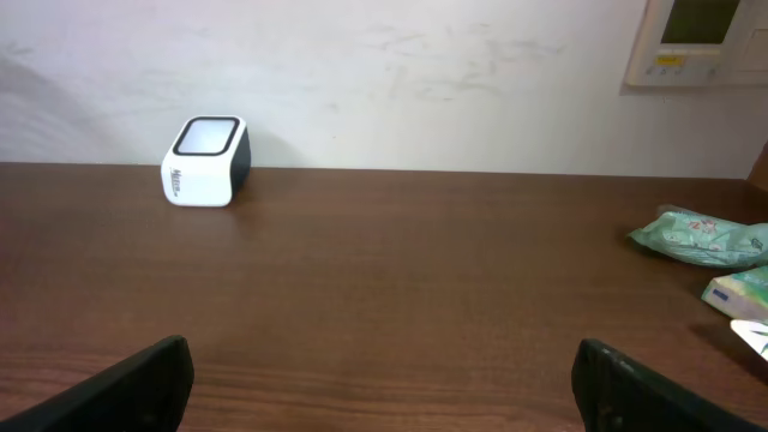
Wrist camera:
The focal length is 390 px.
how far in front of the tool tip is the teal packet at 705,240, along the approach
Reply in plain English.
To be level with the teal packet at 705,240, the gripper must still advance 27.3 cm.
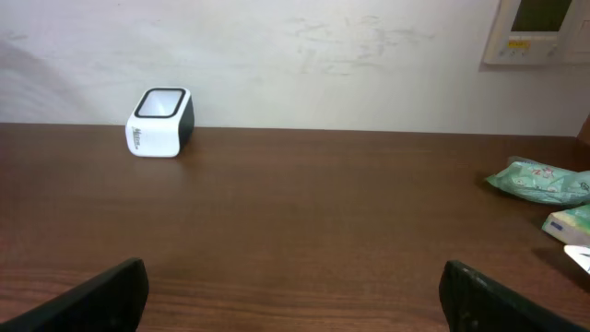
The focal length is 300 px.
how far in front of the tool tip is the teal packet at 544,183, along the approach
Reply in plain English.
To be level with the teal packet at 544,183, the gripper must still advance 27.2 cm.
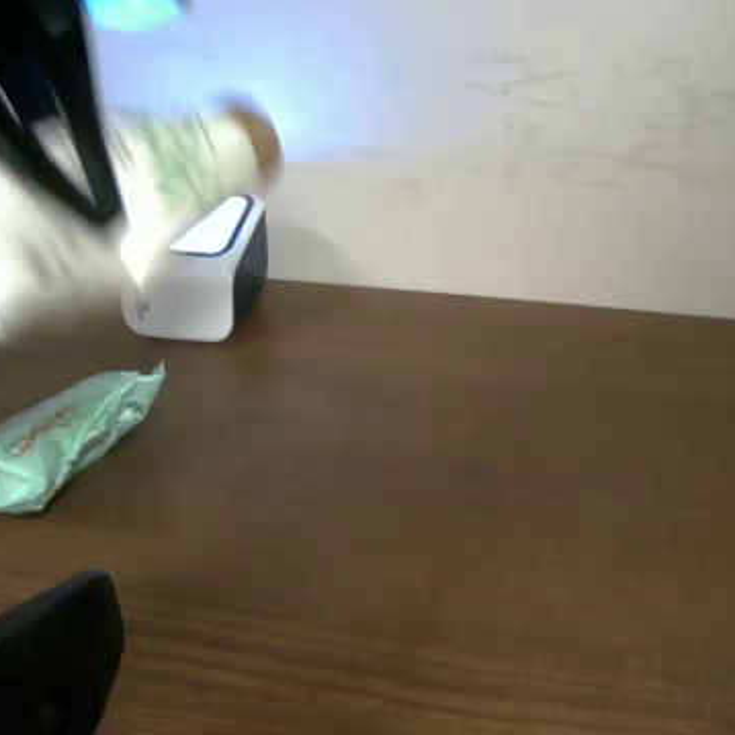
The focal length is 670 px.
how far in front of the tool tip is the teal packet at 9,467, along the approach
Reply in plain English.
To be level with the teal packet at 9,467, the gripper must still advance 20.1 cm.
